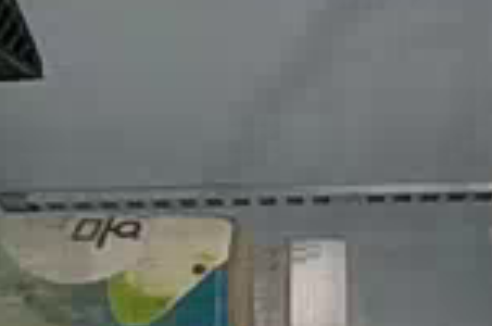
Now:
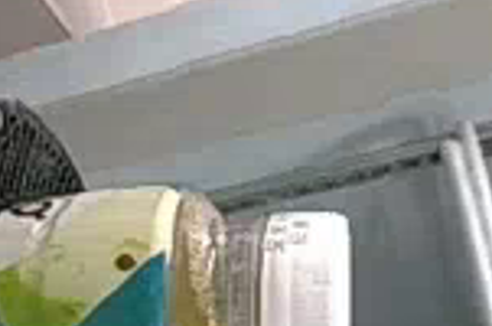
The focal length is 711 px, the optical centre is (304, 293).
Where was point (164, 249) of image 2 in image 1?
moved
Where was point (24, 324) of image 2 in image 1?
moved
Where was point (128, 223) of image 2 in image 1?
moved
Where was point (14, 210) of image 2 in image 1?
moved
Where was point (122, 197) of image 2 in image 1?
moved
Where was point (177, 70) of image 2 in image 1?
out of view
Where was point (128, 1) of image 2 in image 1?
out of view
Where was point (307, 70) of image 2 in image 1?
out of view
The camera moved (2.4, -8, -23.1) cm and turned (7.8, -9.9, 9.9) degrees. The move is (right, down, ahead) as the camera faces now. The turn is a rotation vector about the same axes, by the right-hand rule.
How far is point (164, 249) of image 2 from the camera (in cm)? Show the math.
In image 1: it moved, so can't triangulate
Depth by eye ≈ 14.0 cm
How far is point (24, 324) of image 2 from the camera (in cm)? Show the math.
In image 1: it moved, so can't triangulate
Depth by eye ≈ 14.4 cm
